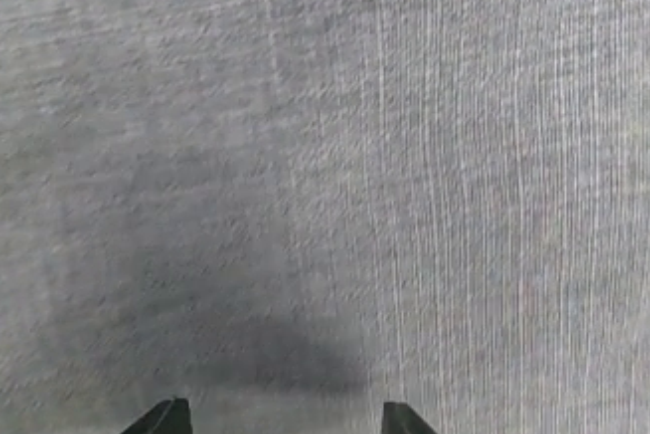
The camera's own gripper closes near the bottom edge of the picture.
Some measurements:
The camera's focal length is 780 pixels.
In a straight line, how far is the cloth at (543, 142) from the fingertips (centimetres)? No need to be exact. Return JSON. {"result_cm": 7}
